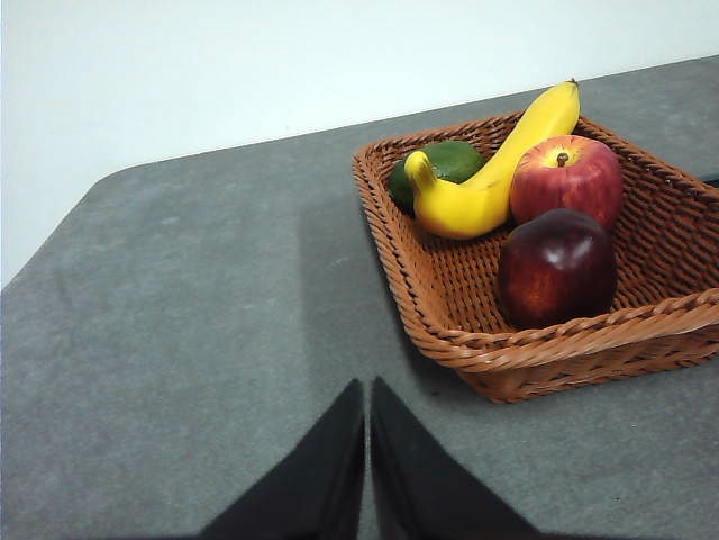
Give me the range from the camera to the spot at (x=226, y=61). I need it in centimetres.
64.0 centimetres.
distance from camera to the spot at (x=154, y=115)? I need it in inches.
26.1 inches.
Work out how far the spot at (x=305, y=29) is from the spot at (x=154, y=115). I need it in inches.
8.7 inches.
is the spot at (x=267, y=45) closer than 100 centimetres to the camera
Yes.
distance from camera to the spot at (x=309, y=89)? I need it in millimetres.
673 millimetres.
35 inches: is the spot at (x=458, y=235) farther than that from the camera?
No.
